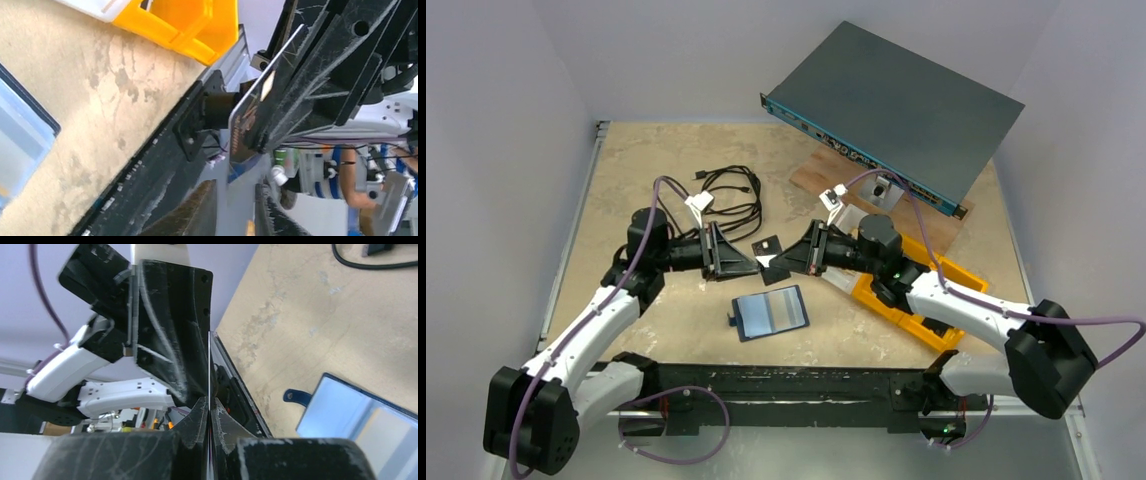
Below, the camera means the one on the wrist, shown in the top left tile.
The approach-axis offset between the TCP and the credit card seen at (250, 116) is 0.030 metres.
